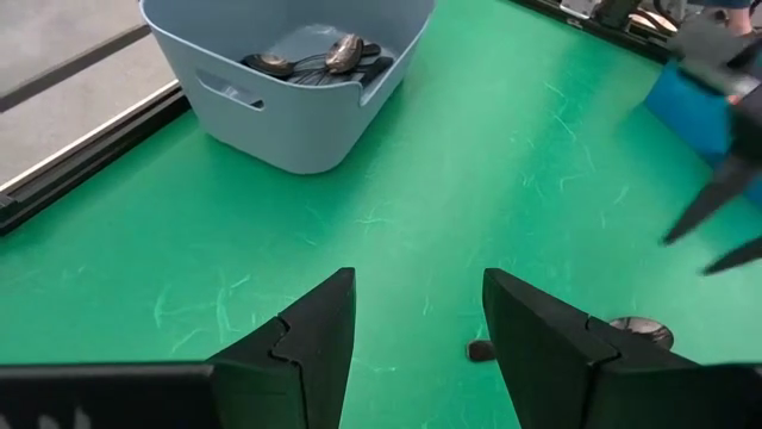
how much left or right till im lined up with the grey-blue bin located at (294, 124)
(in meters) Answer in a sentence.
The side-to-side move that centers the gripper on the grey-blue bin located at (294, 124) is 0.080m left.
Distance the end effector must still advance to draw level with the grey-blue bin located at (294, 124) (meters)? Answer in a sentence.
The forward offset of the grey-blue bin located at (294, 124) from the gripper's fingertips along the approach axis is 0.206m.
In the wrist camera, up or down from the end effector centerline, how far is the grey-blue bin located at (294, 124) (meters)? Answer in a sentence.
In the wrist camera image, the vertical offset of the grey-blue bin located at (294, 124) from the gripper's pointing line is 0.022m up.
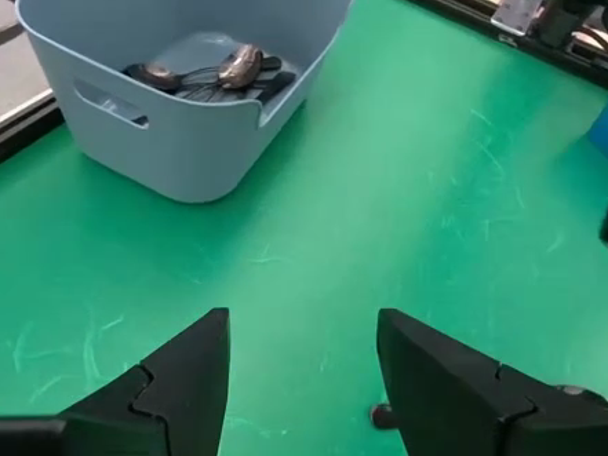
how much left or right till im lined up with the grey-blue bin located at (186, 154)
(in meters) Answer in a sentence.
The side-to-side move that centers the gripper on the grey-blue bin located at (186, 154) is 0.064m left.
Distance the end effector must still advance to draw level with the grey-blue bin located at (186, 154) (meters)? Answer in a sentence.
The forward offset of the grey-blue bin located at (186, 154) from the gripper's fingertips along the approach axis is 0.216m.
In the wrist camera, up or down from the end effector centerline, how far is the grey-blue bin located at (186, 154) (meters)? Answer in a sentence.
In the wrist camera image, the vertical offset of the grey-blue bin located at (186, 154) from the gripper's pointing line is 0.012m up.
